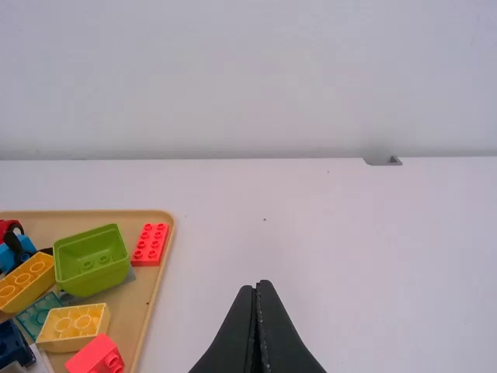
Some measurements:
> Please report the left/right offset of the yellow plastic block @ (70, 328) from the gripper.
Looks like 159 mm left.
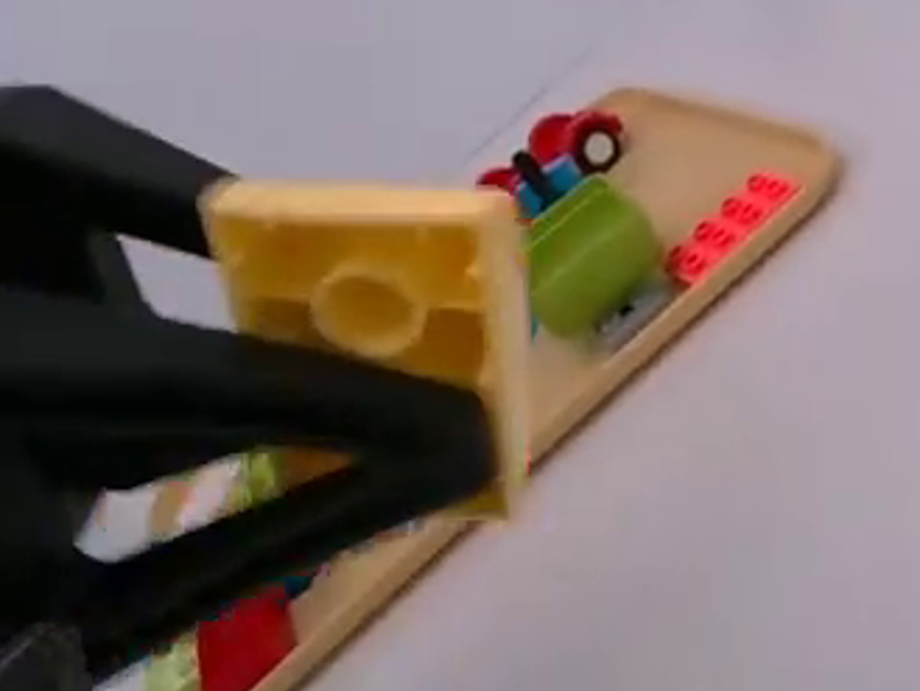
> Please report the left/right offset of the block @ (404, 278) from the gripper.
Looks like 23 mm left.
